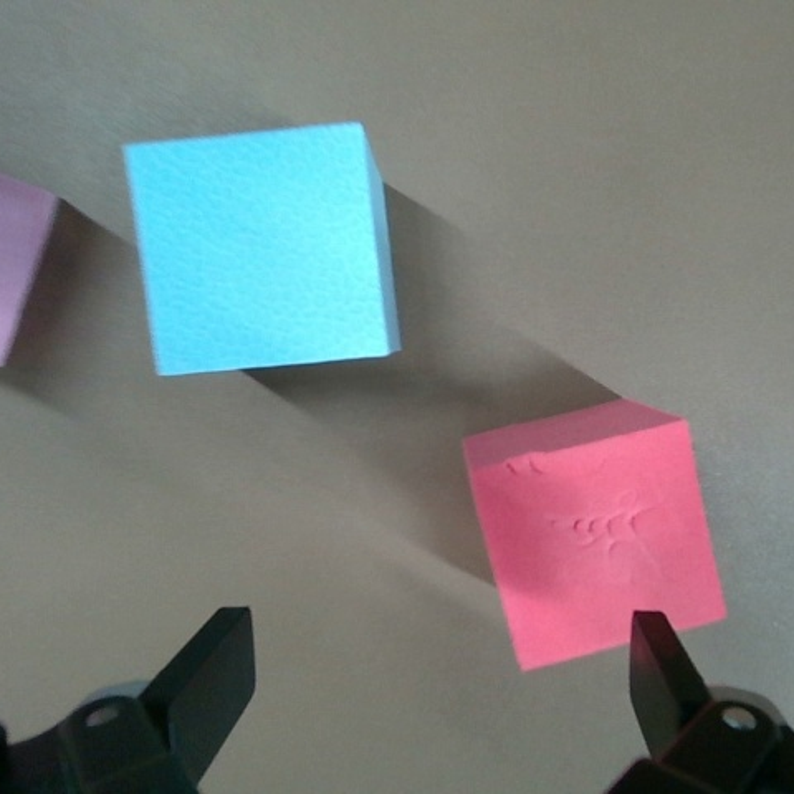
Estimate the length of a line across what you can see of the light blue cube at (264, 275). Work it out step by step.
Physical size ≈ 5.9 cm
Opposite edges: (250, 133), (273, 365)
Apparent size = √((273 − 250)² + (365 − 133)²) = 233 px
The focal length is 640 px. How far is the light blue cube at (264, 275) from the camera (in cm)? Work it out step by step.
Distance = focal length × physical size / apparent size = 640 × 5.9 / 233 = 16.2 cm
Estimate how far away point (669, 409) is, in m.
0.23
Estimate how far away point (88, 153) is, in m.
0.22
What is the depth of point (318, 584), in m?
0.24
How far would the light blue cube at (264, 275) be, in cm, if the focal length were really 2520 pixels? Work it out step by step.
Distance = focal length × physical size / apparent size = 2520 × 5.9 / 233 = 63.8 cm
